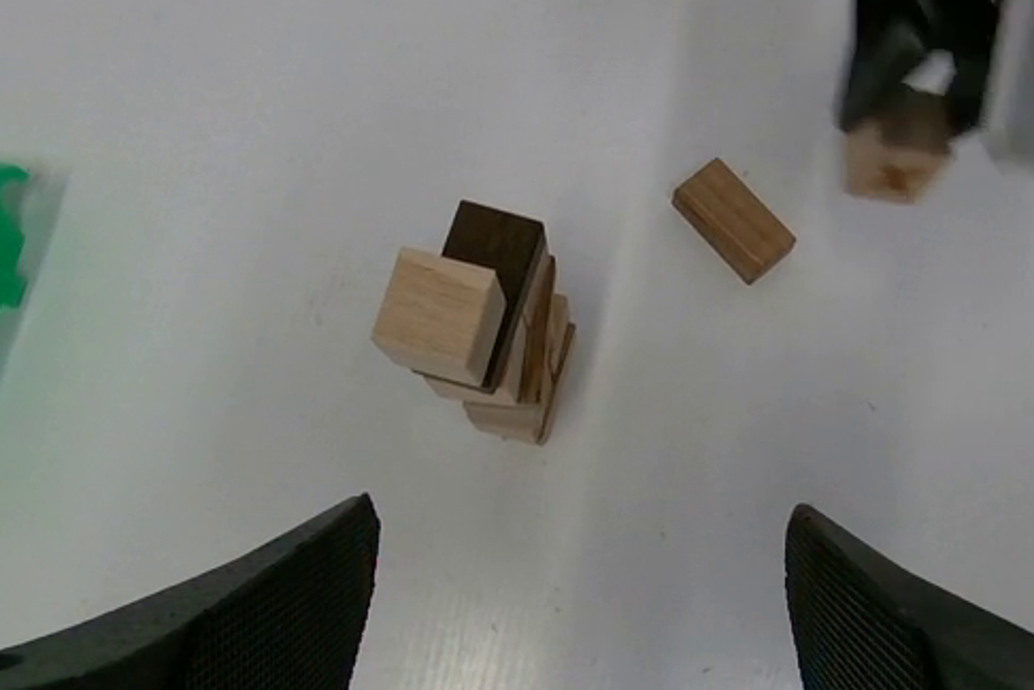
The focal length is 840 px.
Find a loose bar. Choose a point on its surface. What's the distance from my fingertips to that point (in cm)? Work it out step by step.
Where the fingertips would meet: at (576, 519), depth: about 14.9 cm
Loose bar: at (735, 222), depth: about 41.1 cm
Forward = object depth - fingertip depth = 41.1 - 14.9 = 26.2 cm
Right of the fingertips: about 6.8 cm
Down from the fingertips: about -11.5 cm
Straight-line distance = sqrt(forward^2 + right^2 + down^2) = sqrt(26.2^2 + 6.8^2 + (-11.5)^2) = 29.4 cm
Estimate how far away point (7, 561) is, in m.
0.38
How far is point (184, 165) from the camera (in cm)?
42.7
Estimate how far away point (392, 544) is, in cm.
38.8
